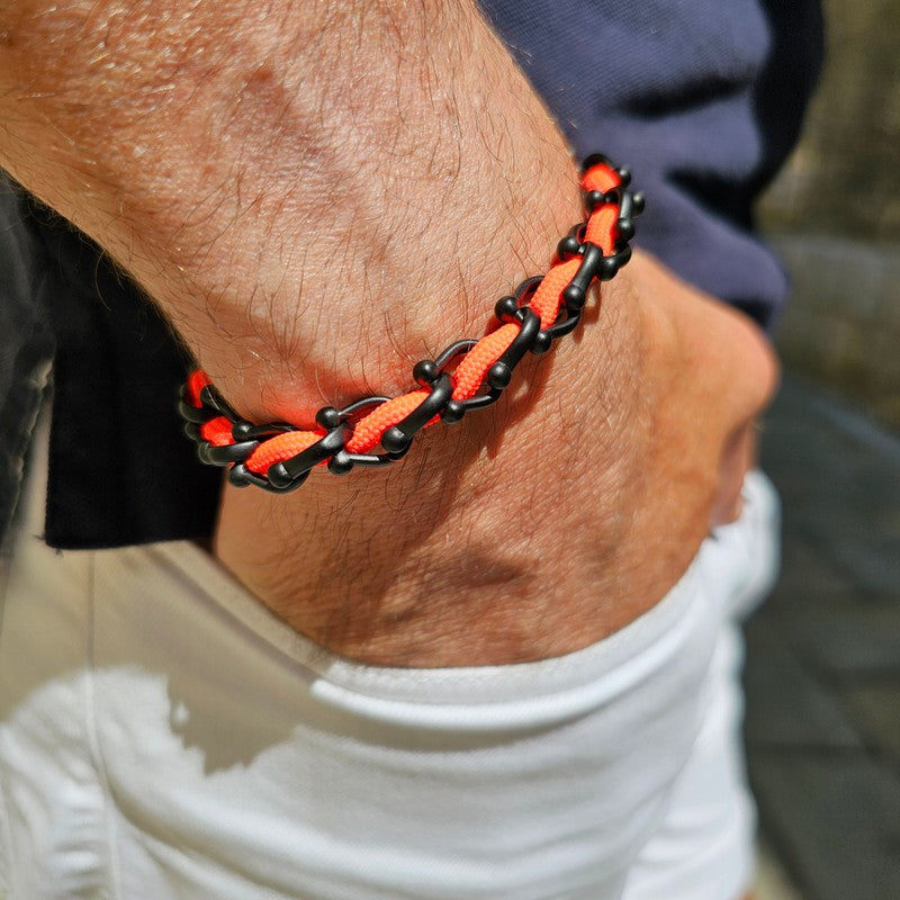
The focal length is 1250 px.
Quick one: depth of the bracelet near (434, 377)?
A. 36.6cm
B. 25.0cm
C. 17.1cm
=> C. 17.1cm
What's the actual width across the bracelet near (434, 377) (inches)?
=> 0.4in
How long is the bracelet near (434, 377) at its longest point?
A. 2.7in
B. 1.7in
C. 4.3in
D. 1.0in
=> A. 2.7in
